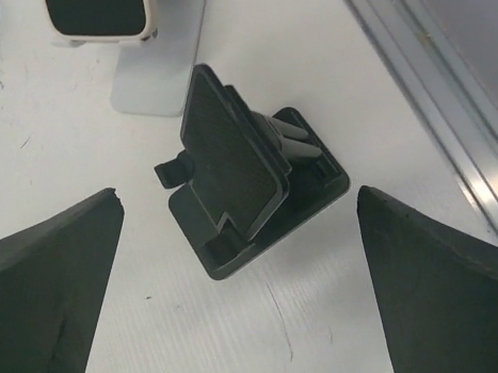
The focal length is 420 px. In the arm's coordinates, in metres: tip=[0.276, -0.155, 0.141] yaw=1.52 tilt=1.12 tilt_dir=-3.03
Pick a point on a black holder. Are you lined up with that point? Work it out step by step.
Black holder: at (255, 174)
Going straight down, the gripper lands at: (263, 204)
Offset right in the image ≈ -0.001 m
Offset up in the image ≈ 0.012 m
Image right, in the arm's axes = (cos(yaw), sin(yaw)) = (cos(1.52), sin(1.52)) = (0.051, 0.999)
Image up, in the arm's axes = (-sin(yaw), cos(yaw)) = (-0.999, 0.051)
Move = offset right × image right + offset up × image up = -0.001 × (0.051, 0.999) + 0.012 × (-0.999, 0.051) = (-0.012, 0.000) m
Goal = tip + move = (0.276, -0.155) + (-0.012, 0.000) = (0.264, -0.155) m
Distance to move = √((-0.012)² + 0.000²) = 0.012 m
Lined up (within 0.02 m)? 0.012 < 0.02, so yes
